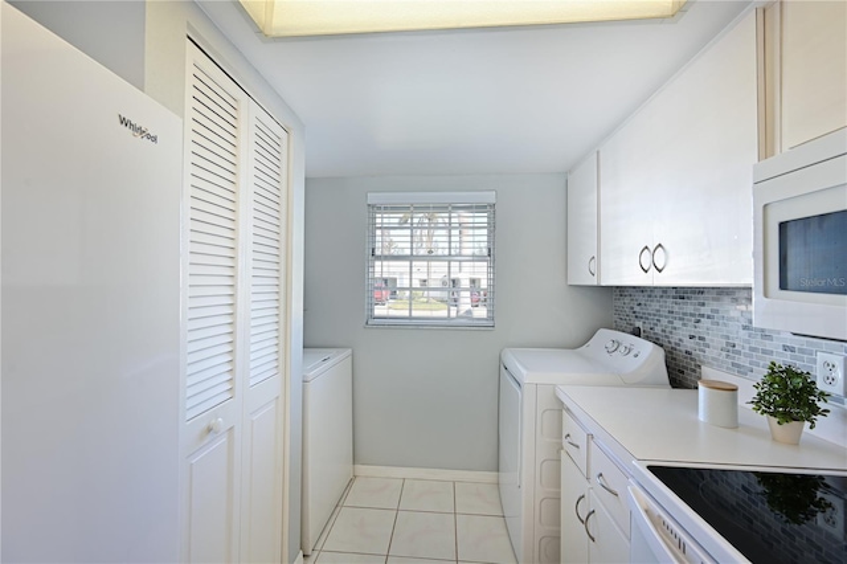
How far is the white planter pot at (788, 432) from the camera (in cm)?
104.1
